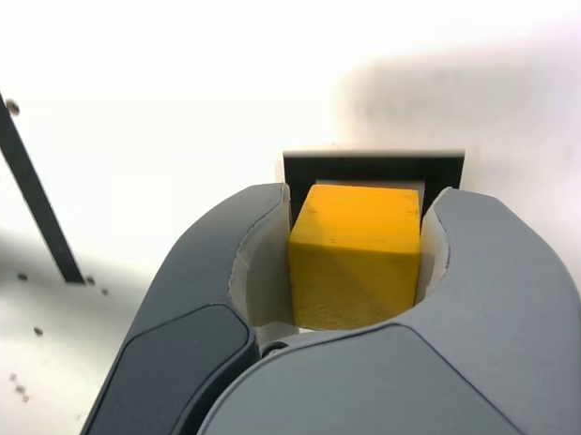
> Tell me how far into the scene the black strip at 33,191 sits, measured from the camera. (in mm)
254
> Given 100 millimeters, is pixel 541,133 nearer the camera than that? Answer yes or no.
no
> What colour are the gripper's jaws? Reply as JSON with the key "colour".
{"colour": "grey"}
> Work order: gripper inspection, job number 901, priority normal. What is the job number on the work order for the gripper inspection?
Job number 901
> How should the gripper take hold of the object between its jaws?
Squeeze gently on opposite sides.
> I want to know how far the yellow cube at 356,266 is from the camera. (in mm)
108
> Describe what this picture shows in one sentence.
A yellow-orange cube sits between the grey jaws of a gripper, above a pale surface with black markings.
